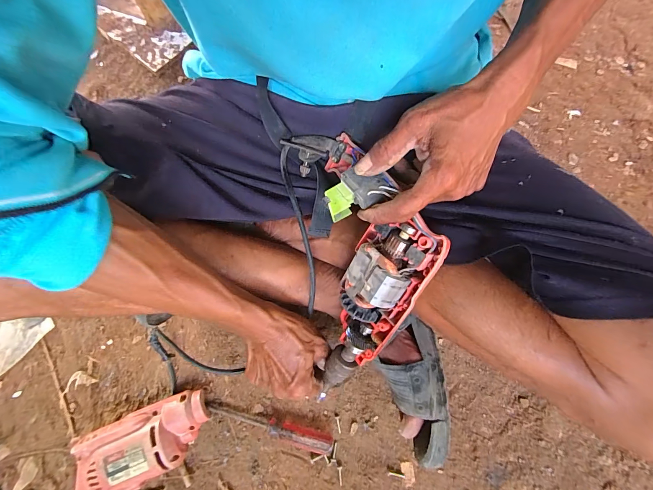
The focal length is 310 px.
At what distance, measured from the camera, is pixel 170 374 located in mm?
412

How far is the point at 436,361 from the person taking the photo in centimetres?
31.3

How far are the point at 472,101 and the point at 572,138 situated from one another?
0.410m

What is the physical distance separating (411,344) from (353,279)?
0.109m

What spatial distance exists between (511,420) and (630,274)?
26.3cm

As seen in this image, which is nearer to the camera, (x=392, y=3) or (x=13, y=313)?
(x=392, y=3)

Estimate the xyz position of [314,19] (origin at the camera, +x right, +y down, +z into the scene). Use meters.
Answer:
(-0.008, -0.166, 0.226)

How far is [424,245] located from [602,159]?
0.460 metres

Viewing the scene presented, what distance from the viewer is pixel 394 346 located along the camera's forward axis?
0.336m

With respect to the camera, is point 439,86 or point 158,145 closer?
point 158,145

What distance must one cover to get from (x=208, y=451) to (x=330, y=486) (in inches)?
6.25

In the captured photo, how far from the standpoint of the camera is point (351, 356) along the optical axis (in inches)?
12.93

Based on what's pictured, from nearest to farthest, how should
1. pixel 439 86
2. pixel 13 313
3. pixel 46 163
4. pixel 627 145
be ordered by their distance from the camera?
pixel 46 163 < pixel 13 313 < pixel 439 86 < pixel 627 145

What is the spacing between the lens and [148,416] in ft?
1.263

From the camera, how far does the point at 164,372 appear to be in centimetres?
42.0

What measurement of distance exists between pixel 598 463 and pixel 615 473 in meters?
0.020

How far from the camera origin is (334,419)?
393 millimetres

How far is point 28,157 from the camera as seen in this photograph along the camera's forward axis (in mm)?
173

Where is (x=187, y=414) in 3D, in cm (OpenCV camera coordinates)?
(-17.2, 21.0, 37.9)

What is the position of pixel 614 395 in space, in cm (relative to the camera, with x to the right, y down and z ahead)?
(20.8, 10.8, 22.1)

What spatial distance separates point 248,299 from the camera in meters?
0.296

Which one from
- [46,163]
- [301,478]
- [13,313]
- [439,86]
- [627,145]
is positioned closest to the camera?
[46,163]

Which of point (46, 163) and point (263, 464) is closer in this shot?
point (46, 163)
